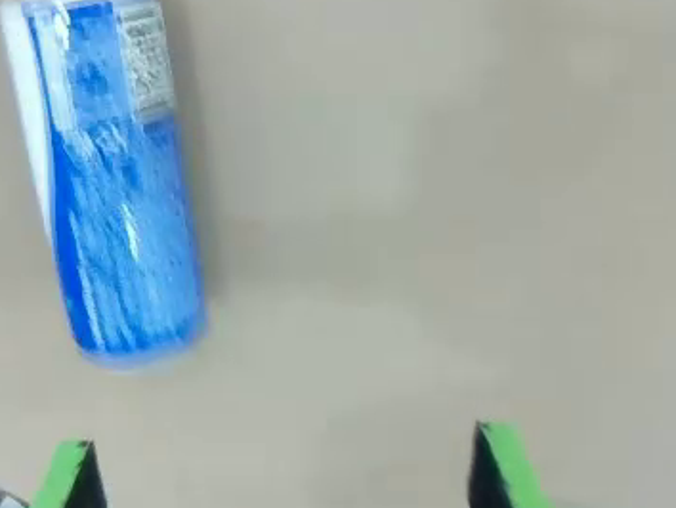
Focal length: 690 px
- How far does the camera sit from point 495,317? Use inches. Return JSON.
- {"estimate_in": 9.9}
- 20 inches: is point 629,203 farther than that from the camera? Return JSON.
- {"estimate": false}
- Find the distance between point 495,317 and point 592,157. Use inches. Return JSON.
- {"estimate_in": 2.7}
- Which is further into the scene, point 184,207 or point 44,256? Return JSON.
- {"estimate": "point 44,256"}
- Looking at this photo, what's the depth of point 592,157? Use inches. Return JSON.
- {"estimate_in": 8.7}
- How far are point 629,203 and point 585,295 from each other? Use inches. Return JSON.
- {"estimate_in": 1.5}
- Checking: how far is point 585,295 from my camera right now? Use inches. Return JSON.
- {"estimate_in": 9.5}
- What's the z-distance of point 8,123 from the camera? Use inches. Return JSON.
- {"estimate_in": 9.6}
